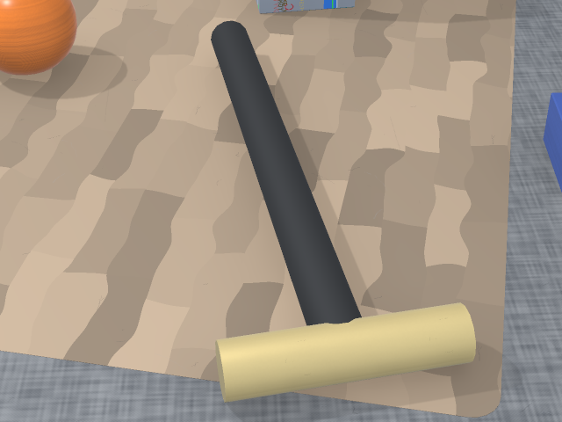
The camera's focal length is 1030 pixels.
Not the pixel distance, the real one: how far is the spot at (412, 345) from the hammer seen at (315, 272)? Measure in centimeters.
6.0 cm
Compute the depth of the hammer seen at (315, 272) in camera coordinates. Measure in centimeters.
47.2 cm
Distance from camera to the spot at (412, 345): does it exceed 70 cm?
No
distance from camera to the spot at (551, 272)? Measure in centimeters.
51.0 cm
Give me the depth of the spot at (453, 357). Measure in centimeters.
44.5 cm
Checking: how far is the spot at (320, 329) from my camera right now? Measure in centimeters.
44.0 cm
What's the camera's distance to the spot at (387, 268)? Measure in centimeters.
51.3 cm
